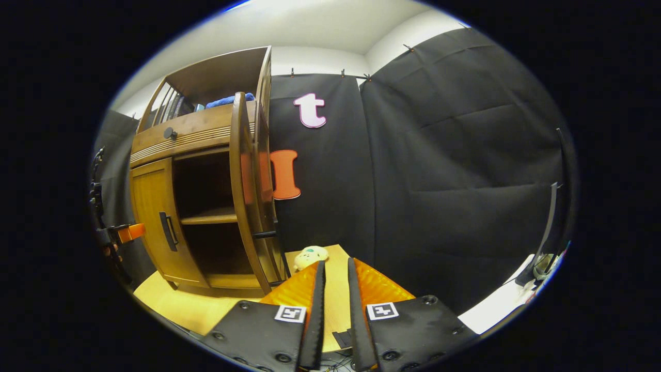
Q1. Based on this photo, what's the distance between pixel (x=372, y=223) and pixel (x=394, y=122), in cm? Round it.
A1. 80 cm.

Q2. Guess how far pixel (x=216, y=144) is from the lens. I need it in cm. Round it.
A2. 37 cm.

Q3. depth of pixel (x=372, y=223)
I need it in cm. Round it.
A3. 112 cm.

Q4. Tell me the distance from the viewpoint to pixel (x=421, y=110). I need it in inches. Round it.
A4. 28 in.

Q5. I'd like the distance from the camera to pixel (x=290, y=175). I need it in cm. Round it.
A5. 99 cm.

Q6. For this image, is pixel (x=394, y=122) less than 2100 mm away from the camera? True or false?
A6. True.

